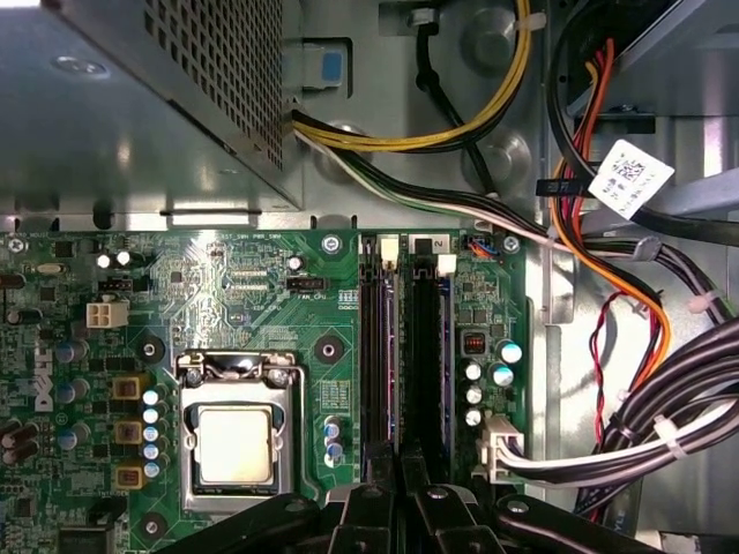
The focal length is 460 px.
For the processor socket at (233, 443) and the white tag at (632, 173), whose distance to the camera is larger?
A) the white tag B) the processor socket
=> B)
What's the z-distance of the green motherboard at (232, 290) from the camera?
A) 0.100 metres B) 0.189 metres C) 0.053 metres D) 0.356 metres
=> B)
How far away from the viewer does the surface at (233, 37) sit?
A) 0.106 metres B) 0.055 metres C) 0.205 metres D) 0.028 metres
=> A)
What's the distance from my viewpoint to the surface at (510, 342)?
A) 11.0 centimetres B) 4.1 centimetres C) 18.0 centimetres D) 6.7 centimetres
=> C)
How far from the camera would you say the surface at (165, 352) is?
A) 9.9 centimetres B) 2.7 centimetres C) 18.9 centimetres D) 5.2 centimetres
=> C)
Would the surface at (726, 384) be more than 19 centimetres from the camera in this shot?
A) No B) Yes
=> A)
